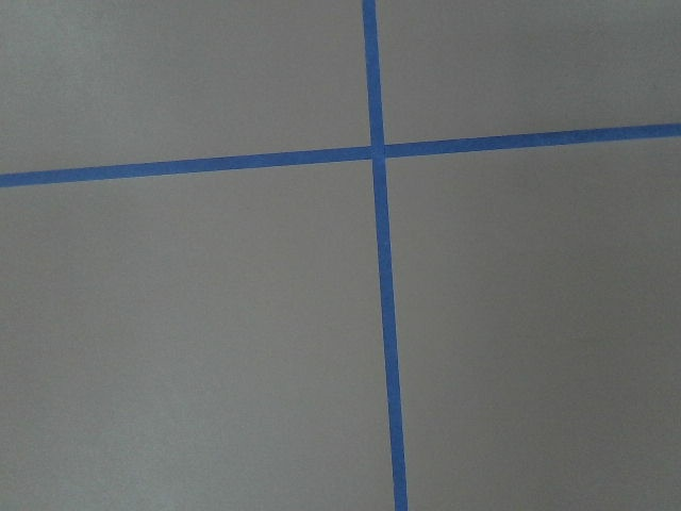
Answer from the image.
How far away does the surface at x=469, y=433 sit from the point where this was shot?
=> around 14.7 in
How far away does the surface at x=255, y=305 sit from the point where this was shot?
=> around 14.7 in
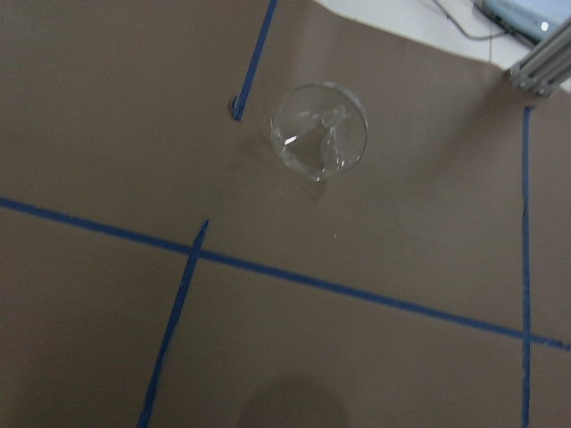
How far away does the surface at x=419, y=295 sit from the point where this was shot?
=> around 18.9 in
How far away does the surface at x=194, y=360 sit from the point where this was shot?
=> around 16.1 in
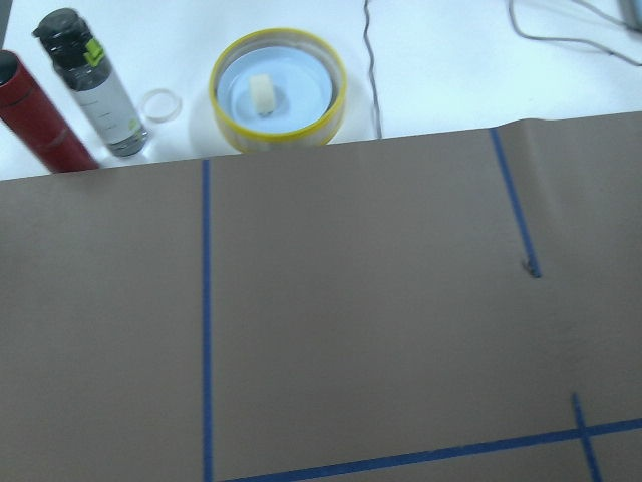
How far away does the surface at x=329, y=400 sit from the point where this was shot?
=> around 20.0 in
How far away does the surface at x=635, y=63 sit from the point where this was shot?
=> around 33.0 in
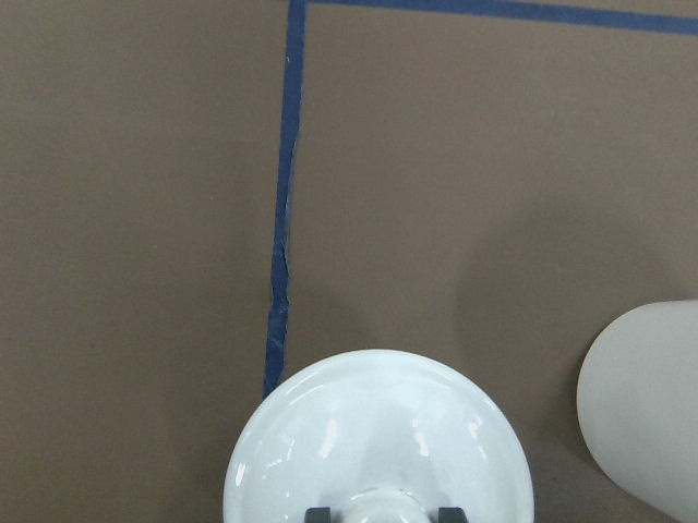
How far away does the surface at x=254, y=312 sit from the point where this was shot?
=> around 9.7 in
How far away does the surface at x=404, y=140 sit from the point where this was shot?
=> around 10.2 in
